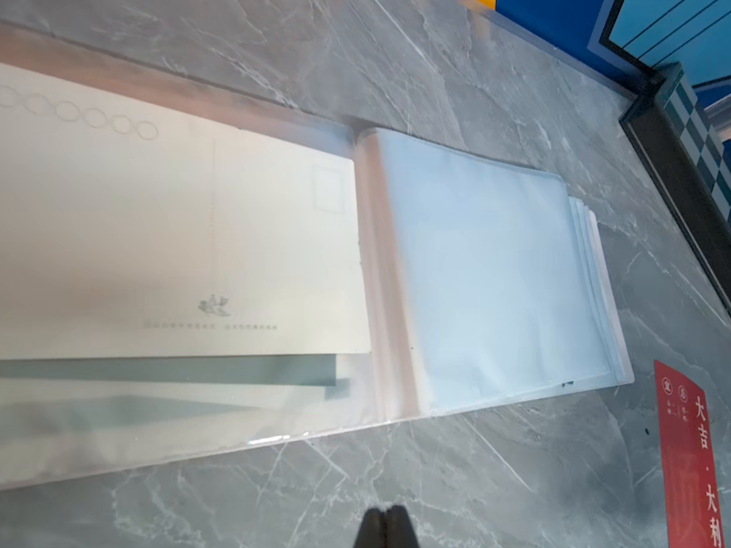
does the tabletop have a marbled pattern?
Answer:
Yes, it's grey with pale marble-like veins.
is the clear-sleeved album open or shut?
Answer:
It's lying open.
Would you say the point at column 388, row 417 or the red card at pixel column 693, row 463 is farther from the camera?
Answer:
That would be the red card at pixel column 693, row 463.
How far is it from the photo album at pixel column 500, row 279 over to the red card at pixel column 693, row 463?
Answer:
About 26.8 cm apart.
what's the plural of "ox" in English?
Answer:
Oxen
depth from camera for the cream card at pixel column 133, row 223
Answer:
15.2 cm.
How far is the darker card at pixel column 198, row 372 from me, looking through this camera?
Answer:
The camera is 14.7 cm from the darker card at pixel column 198, row 372.
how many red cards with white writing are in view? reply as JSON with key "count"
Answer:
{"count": 1}
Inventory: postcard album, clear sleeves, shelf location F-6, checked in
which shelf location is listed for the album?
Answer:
F-6
